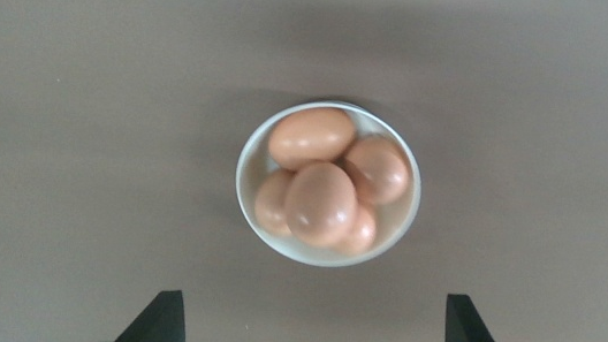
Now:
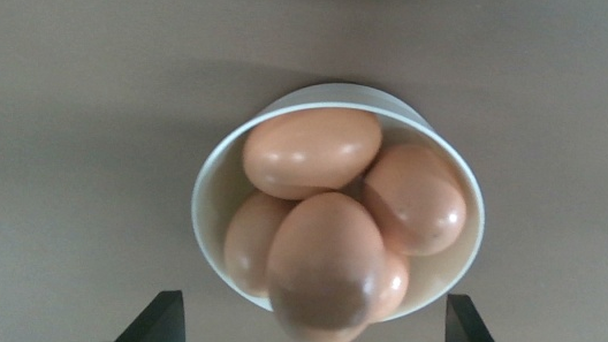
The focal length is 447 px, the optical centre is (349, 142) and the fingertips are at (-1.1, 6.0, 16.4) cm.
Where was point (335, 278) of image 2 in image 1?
[324, 211]
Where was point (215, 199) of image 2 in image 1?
[250, 173]
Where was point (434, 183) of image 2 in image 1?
[388, 155]
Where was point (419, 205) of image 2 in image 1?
[379, 168]
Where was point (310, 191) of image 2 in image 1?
[310, 164]
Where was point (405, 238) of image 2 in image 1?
[370, 191]
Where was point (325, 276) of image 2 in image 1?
[318, 208]
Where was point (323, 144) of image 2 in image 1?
[317, 133]
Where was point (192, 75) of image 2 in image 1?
[232, 98]
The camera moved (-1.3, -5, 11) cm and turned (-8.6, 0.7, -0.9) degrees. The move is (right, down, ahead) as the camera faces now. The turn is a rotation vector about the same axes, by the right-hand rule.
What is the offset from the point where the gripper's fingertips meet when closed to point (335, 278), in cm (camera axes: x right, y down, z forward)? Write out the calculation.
Same point in image 1: (324, 211)
Lens distortion: small
Without the rotation = (324, 211) rotated by (8.6, -0.7, 0.9) degrees = (318, 143)
Parallax in y = 143 - 278 = -135 px
Pixels from centre = 143 - 142 = 1 px
Depth = (focal length * move down - pixels from centre * move ahead) / parallax = (447 * (-5) - 1 * 11) / (-135) = (-2235 - 11) / (-135) = -2246 / (-135) = 16.6 cm
Right of the camera = (x - centre x) * depth / focal length = (335 - 349) * 16.6 / 447 = -0.5 cm
Down from the camera = (y - centre y) * depth / focal length = (278 - 142) * 16.6 / 447 = 5.1 cm
From the fingertips = (right, down, depth) - fingertips = (-0.5, 5.1, 16.6) - (-1.1, 6.0, 16.4) = (0.6, -0.9, 0.2) cm
Between the fingers? yes
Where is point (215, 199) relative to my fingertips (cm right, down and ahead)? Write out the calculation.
Same point in image 1: (250, 173)
Lens distortion: small
Without the rotation = (250, 173) rotated by (8.6, -0.7, 0.9) degrees = (244, 104)
Parallax in y = 104 - 199 = -95 px
Pixels from centre = 104 - 142 = -38 px
Depth = (focal length * move down - pixels from centre * move ahead) / parallax = (447 * (-5) - (-38) * 11) / (-95) = (-2235 - (-418)) / (-95) = -1817 / (-95) = 19.1 cm
Right of the camera = (x - centre x) * depth / focal length = (215 - 349) * 19.1 / 447 = -5.7 cm
Down from the camera = (y - centre y) * depth / focal length = (199 - 142) * 19.1 / 447 = 2.4 cm
From the fingertips = (right, down, depth) - fingertips = (-5.7, 2.4, 19.1) - (-1.1, 6.0, 16.4) = (-4.6, -3.6, 2.7) cm
Between the fingers? no
